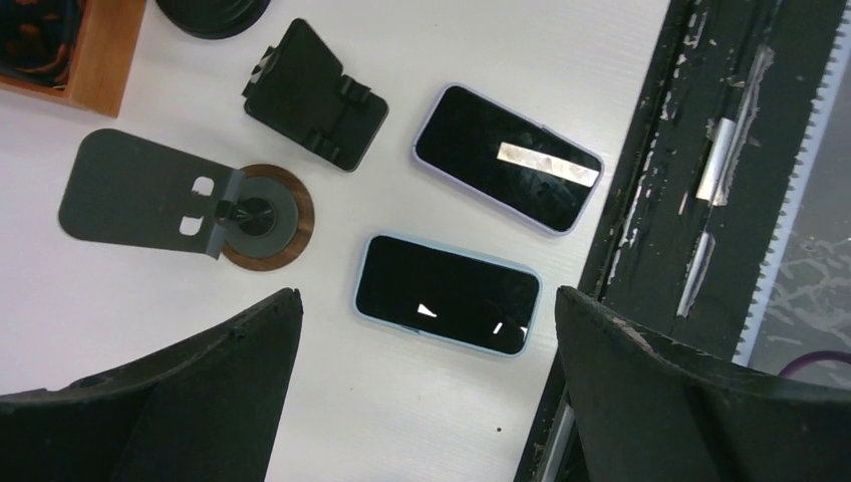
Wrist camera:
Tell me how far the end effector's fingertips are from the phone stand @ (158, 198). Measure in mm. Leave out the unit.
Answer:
222
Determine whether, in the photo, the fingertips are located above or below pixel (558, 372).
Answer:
above
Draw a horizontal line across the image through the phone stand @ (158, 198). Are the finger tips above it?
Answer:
no
